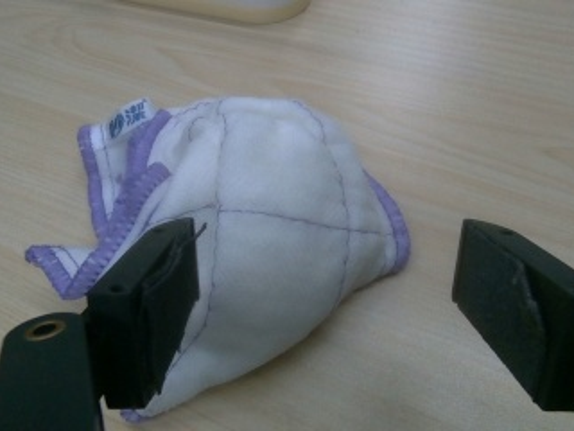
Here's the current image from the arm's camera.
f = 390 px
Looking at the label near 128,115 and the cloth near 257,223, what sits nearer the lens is the cloth.
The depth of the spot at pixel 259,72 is 23 centimetres.
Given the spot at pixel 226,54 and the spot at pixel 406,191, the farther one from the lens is the spot at pixel 226,54.
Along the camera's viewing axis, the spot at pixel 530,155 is 19 centimetres out.
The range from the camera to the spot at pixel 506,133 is 19 centimetres.
